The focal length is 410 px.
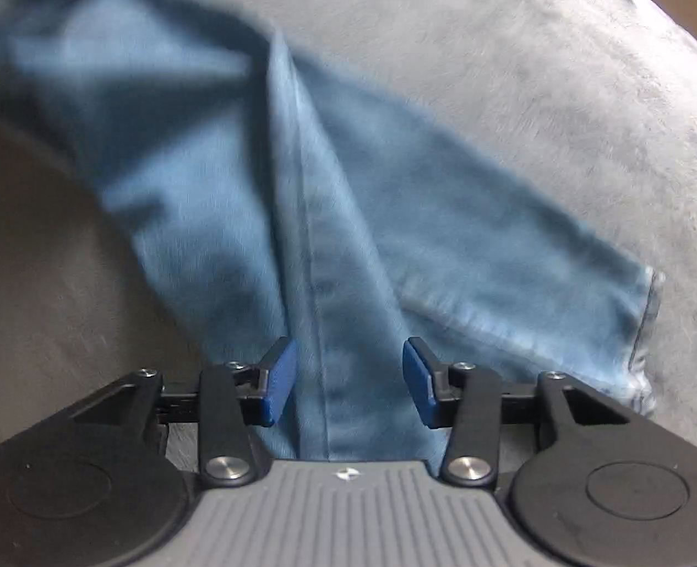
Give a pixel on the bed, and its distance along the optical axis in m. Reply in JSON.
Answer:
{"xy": [533, 77], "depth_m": 0.240}

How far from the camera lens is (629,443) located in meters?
0.060

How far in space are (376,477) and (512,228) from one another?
0.177 metres

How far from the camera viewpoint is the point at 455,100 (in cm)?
22.0

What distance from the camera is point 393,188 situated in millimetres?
200

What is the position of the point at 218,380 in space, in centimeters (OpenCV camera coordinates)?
(-3.2, 2.3, 9.4)

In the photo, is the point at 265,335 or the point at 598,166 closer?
the point at 265,335

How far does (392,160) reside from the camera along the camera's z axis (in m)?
0.201

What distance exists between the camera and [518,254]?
20.2cm

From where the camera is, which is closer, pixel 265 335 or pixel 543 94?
pixel 265 335

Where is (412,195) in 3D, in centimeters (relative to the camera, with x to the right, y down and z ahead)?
(3.2, -4.4, 20.2)

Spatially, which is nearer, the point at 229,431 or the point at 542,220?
the point at 229,431

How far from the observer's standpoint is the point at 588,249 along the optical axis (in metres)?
0.209

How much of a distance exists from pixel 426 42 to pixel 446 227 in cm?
13.3

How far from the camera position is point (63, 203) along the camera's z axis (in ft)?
0.620

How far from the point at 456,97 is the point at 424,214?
0.275ft

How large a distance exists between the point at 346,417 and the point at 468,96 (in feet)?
0.638

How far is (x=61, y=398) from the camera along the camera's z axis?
16.3 centimetres

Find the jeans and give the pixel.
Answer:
[240, 142]
